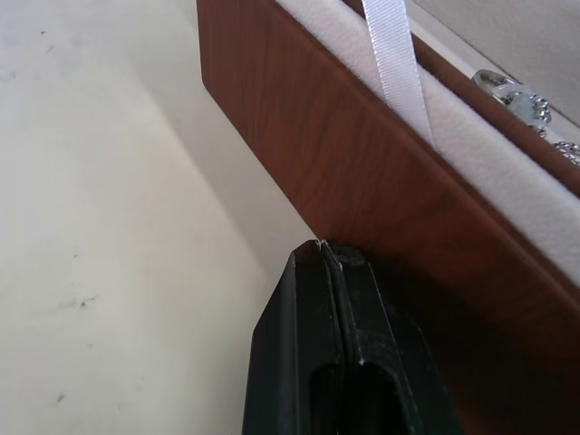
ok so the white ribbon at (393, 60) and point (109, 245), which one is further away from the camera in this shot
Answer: Point (109, 245).
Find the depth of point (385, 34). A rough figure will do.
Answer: Roughly 6 cm.
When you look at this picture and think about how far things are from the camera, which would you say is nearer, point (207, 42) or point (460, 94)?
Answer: Point (460, 94).
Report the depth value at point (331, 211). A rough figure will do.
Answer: Roughly 9 cm.
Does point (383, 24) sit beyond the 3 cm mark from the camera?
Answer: Yes.
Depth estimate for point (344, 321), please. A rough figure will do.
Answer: Roughly 6 cm.
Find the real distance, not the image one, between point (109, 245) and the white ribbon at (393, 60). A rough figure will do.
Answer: Roughly 9 cm.
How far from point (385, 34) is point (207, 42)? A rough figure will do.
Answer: Roughly 7 cm.
